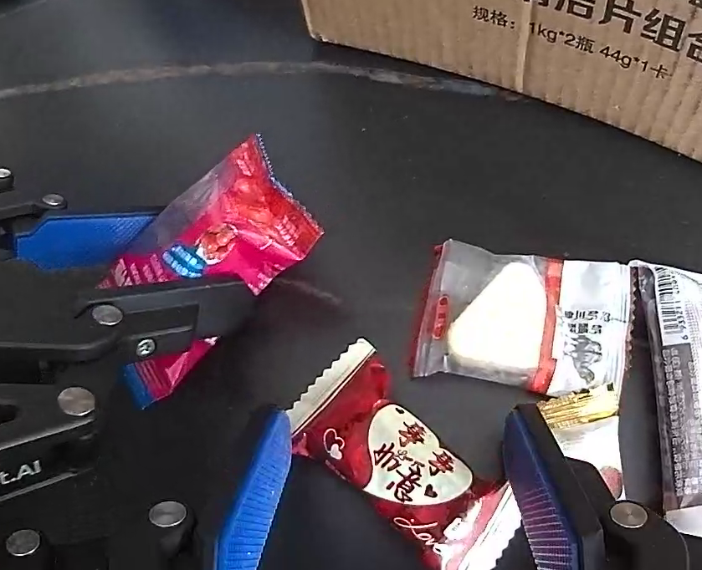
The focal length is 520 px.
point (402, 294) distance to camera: 15.5 cm
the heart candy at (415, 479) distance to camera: 11.5 cm
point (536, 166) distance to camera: 17.2 cm
